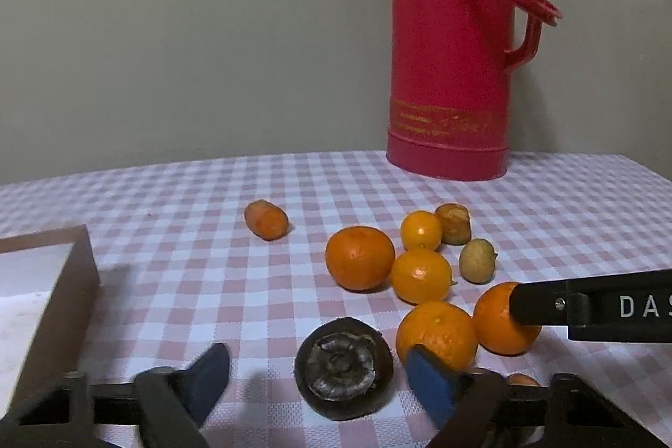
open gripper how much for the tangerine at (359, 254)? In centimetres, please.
4.1

